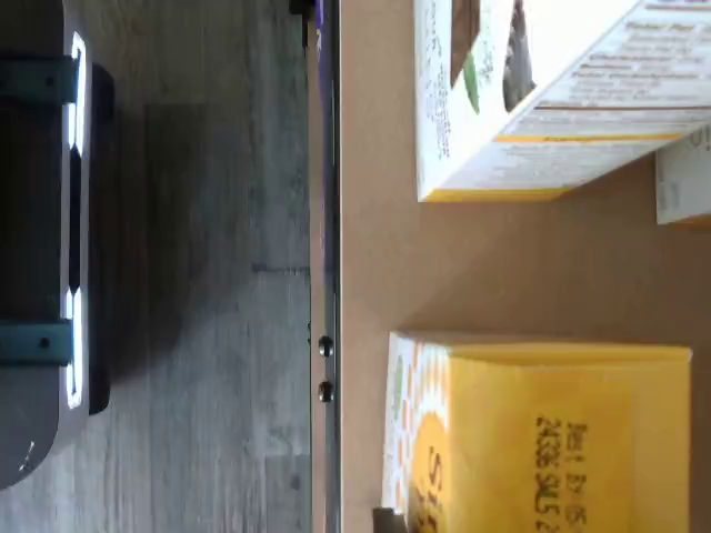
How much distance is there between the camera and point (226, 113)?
0.973 meters

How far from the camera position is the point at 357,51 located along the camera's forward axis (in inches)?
9.97

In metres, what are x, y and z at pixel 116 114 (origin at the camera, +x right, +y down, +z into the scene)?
(-0.353, -0.232, 0.955)

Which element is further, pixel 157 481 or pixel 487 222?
pixel 157 481

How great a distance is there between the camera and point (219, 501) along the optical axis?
3.080ft

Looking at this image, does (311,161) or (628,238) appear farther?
(311,161)

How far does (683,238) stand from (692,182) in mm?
31

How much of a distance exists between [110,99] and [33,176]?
26.7cm

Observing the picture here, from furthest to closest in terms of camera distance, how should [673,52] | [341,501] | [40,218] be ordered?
[40,218] > [341,501] > [673,52]

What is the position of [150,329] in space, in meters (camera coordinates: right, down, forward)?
(-0.302, 0.071, 0.945)

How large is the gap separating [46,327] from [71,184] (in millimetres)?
148

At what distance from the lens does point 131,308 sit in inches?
37.19

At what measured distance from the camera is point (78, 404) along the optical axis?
2.170 feet

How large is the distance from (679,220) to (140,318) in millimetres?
824

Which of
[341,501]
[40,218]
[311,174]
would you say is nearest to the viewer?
[341,501]

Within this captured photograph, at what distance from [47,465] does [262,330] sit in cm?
34.2

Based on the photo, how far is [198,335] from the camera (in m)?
0.951

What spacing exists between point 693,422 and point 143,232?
830 mm

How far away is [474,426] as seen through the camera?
0.122 metres

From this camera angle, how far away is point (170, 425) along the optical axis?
939mm

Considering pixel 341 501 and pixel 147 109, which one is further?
pixel 147 109

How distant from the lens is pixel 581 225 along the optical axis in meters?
0.256

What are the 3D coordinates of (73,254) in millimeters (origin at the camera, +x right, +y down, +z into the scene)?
(-283, -23, 655)
